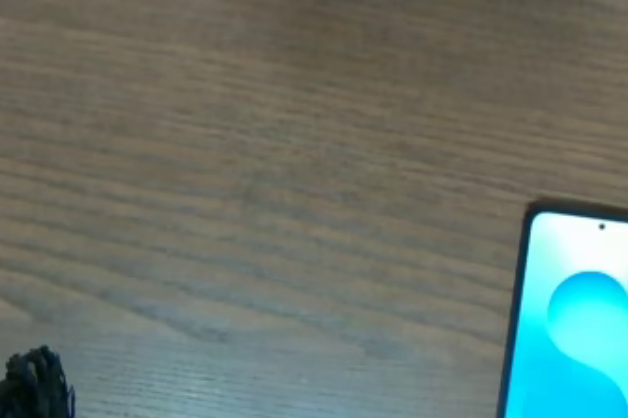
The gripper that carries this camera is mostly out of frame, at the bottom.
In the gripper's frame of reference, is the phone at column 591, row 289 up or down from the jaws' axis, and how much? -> down 10.4 centimeters
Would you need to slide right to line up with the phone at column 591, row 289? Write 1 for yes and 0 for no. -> 1
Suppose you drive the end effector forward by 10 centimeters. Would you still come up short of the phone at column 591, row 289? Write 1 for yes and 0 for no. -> 1
